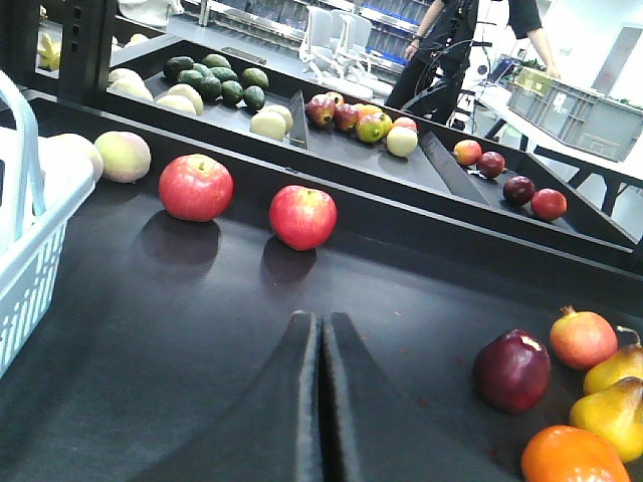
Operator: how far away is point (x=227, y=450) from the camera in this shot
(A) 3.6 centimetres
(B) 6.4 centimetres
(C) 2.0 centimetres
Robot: (B)
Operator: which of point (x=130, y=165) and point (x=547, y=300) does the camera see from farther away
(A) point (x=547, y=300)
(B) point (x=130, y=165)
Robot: (A)
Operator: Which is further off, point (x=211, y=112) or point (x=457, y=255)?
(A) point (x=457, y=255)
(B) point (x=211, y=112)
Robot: (B)
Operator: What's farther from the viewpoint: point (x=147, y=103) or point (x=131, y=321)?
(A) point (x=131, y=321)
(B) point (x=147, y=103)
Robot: (B)
